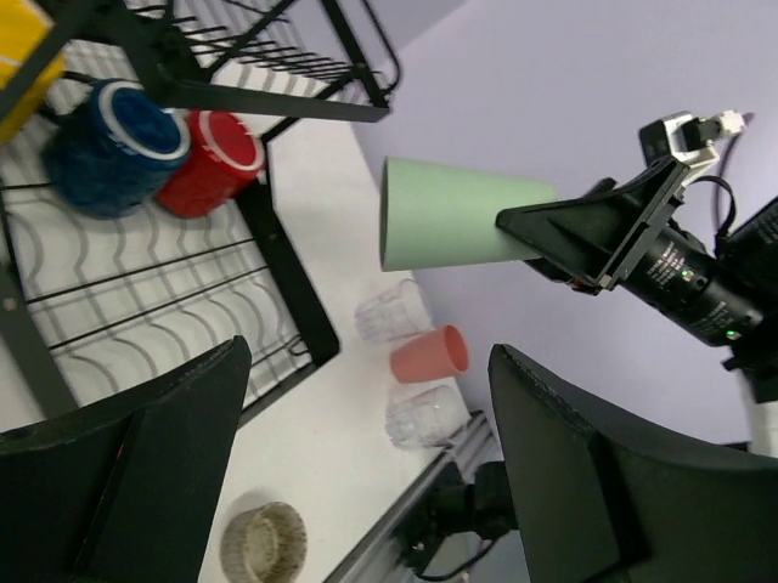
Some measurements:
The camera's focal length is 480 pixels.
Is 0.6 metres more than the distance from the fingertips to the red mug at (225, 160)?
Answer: yes
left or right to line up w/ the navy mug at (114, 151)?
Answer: Going by the photo, left.
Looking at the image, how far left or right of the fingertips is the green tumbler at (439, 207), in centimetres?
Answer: Just about 4.0 centimetres to the right.
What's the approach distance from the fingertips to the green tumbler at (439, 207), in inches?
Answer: Roughly 7.1 inches ahead of the tips.
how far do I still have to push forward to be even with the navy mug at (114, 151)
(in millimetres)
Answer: 229 millimetres in the pointing direction.
